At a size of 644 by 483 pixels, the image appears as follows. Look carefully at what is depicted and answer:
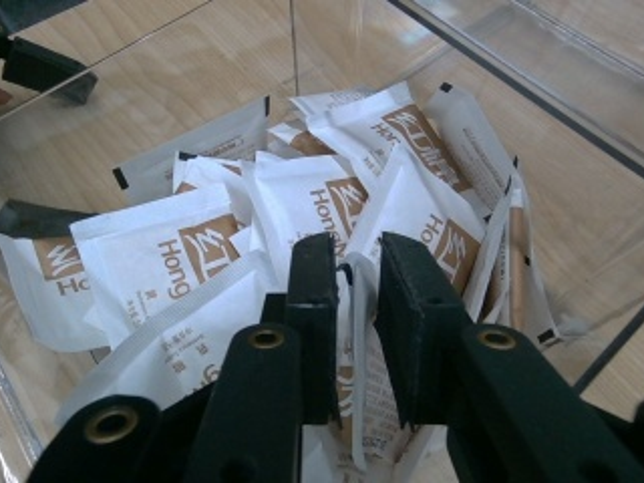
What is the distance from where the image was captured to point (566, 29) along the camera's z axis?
10.85 inches

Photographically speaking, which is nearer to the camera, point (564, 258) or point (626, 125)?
point (564, 258)

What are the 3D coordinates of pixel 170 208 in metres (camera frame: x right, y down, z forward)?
(-0.050, -0.011, 0.142)

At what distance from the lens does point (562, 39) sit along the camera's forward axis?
0.892 feet

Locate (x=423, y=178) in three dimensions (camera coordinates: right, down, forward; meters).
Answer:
(0.034, -0.021, 0.147)

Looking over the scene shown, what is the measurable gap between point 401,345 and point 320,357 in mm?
16

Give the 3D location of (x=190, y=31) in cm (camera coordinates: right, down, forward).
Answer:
(-8.4, -13.4, 27.7)

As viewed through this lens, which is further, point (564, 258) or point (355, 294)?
point (564, 258)

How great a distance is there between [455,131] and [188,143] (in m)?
0.100

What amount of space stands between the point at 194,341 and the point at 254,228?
0.137 feet

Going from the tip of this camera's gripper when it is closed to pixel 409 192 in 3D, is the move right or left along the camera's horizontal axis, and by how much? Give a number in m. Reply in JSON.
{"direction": "right", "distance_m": 0.021}

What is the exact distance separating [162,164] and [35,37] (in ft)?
0.641

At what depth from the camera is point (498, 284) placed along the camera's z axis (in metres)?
0.131

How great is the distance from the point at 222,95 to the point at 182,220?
0.442 ft

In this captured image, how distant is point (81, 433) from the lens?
0.178 feet

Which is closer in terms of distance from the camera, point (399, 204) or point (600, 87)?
point (399, 204)

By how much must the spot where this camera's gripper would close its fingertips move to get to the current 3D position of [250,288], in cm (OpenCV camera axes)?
(-2.8, 0.7, 0.9)

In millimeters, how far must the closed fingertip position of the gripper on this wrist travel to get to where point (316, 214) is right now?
37

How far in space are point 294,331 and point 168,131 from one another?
20.1 centimetres

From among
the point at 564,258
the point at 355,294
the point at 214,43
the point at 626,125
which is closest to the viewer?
the point at 355,294

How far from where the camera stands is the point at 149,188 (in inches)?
6.39

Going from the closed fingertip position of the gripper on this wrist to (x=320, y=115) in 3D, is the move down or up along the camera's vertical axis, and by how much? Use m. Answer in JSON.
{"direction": "up", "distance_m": 0.055}

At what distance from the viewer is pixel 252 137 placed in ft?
0.602

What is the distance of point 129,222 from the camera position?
0.451 ft

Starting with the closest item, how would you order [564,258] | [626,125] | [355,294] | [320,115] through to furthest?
[355,294]
[320,115]
[564,258]
[626,125]

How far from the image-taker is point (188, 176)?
154mm

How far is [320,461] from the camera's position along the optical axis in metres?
0.102
